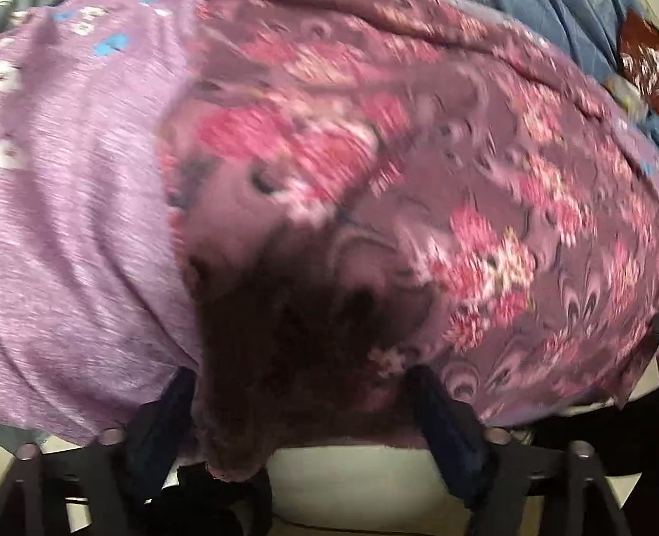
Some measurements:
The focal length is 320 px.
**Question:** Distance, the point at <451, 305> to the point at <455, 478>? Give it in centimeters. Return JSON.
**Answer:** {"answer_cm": 5.4}

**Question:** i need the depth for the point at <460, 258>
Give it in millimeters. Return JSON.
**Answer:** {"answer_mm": 101}

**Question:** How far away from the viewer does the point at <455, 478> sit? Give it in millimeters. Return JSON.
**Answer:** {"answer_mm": 66}

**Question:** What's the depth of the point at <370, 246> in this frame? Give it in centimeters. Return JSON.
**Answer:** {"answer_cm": 9.2}

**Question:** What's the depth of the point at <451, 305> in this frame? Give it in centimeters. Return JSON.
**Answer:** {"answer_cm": 10.0}

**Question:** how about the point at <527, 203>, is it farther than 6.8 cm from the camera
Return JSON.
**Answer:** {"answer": true}

